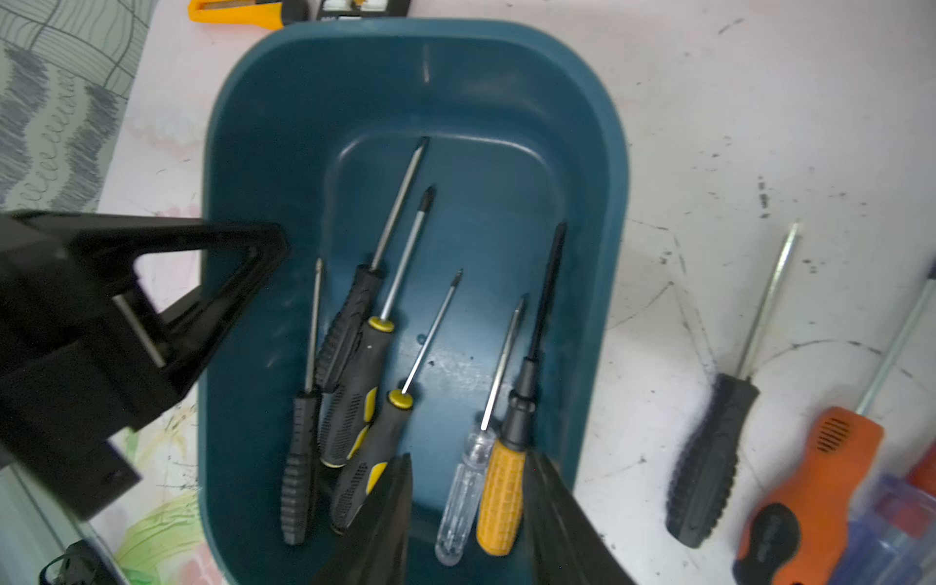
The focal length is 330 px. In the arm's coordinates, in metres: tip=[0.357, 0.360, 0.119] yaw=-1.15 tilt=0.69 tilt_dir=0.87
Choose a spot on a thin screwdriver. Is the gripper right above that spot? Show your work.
Thin screwdriver: at (703, 478)
Spot straight below the gripper: (514, 418)
Gap right in the image ≈ 0.081 m
Gap up in the image ≈ -0.020 m
Image right, in the arm's axes = (cos(yaw), sin(yaw)) = (cos(-1.15), sin(-1.15)) = (0.408, -0.913)
Image up, in the arm's axes = (-sin(yaw), cos(yaw)) = (0.913, 0.408)
Move = gap right × image right + gap up × image up = 0.081 × (0.408, -0.913) + (-0.020) × (0.913, 0.408) = (0.015, -0.082) m
New position = tip + move = (0.357, 0.360) + (0.015, -0.082) = (0.372, 0.278) m
Distance to move = √(0.015² + (-0.082)²) = 0.083 m
Lined up (within 0.02 m)? 0.083 ≥ 0.02, so no
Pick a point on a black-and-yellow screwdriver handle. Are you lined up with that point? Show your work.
Black-and-yellow screwdriver handle: at (349, 415)
Spot straight below the gripper: (514, 418)
Gap right in the image ≈ -0.090 m
Gap up in the image ≈ -0.003 m
Image right, in the arm's axes = (cos(yaw), sin(yaw)) = (cos(-1.15), sin(-1.15)) = (0.408, -0.913)
Image up, in the arm's axes = (-sin(yaw), cos(yaw)) = (0.913, 0.408)
Move = gap right × image right + gap up × image up = -0.090 × (0.408, -0.913) + (-0.003) × (0.913, 0.408) = (-0.039, 0.081) m
New position = tip + move = (0.357, 0.360) + (-0.039, 0.081) = (0.318, 0.441) m
Distance to move = √((-0.039)² + 0.081²) = 0.090 m
Lined up (within 0.02 m)? 0.090 ≥ 0.02, so no
